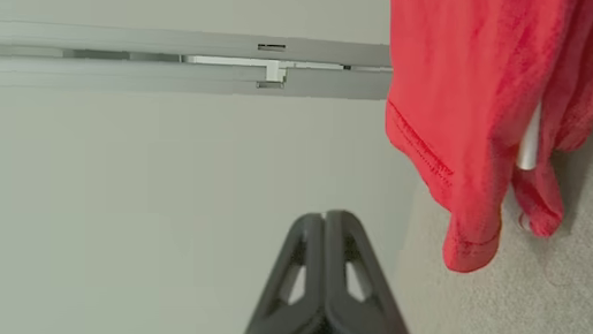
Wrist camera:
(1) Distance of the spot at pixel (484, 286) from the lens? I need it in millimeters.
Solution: Its depth is about 276mm.
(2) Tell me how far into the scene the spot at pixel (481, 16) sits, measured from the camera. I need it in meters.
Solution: It's about 0.196m away.
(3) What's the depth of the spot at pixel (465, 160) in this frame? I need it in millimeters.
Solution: Looks like 214mm.
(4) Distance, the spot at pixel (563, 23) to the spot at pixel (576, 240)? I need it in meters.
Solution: roughly 0.083m
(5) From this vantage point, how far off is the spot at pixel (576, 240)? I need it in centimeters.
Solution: Roughly 20.8cm from the viewpoint.
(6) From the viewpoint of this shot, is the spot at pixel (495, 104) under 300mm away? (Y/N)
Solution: Y.
